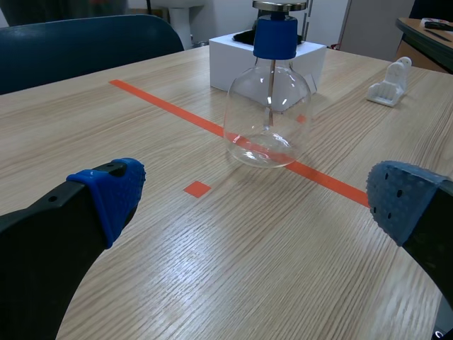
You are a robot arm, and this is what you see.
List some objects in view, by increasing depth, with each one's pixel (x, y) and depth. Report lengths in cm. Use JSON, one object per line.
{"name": "round glass flask", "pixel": [267, 121], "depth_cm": 25.7}
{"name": "white box", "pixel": [228, 58], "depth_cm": 43.5}
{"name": "white plastic holder", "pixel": [388, 92], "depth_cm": 44.1}
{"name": "dark blue chair", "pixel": [31, 55], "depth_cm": 48.7}

